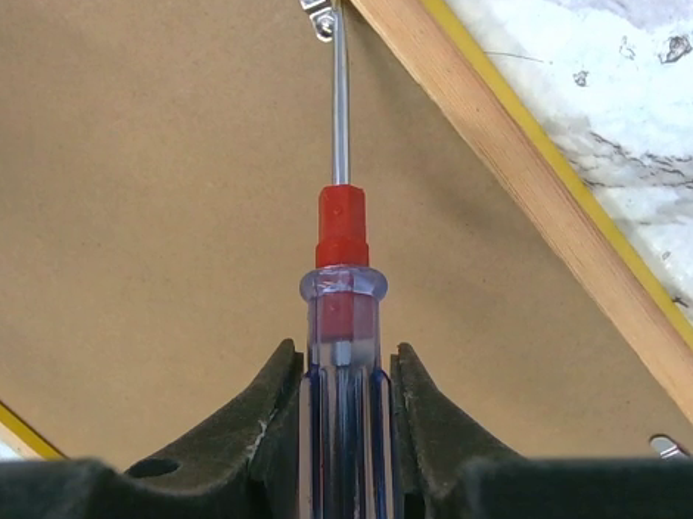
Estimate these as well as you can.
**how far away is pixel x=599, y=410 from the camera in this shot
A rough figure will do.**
~21 centimeters.

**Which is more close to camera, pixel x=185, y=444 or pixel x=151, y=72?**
Pixel x=185, y=444.

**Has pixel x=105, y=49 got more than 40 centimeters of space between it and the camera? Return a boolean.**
False

